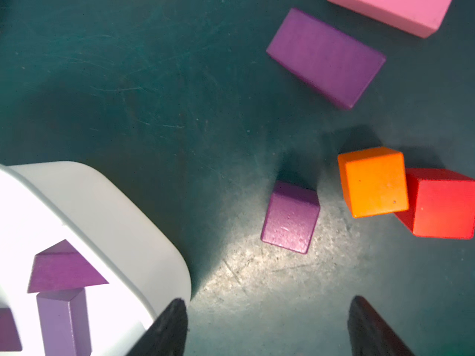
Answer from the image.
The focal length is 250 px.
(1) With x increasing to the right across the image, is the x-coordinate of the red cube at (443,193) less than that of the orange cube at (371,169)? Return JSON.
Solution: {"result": "no"}
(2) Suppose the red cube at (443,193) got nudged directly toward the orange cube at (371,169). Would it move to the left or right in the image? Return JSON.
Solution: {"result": "left"}
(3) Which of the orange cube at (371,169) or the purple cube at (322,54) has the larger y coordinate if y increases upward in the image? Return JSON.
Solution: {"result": "the purple cube"}
